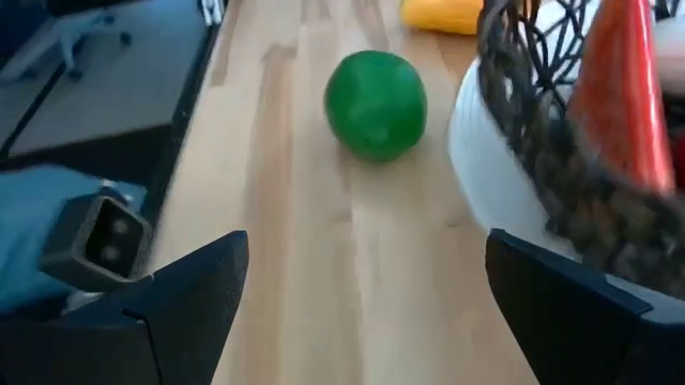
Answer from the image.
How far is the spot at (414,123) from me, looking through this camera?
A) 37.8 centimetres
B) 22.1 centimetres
B
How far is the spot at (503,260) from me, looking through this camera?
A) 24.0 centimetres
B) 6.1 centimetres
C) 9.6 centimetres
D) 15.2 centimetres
C
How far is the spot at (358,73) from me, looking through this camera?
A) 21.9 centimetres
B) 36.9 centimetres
A
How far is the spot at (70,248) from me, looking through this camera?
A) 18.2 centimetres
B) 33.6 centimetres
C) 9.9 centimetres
A
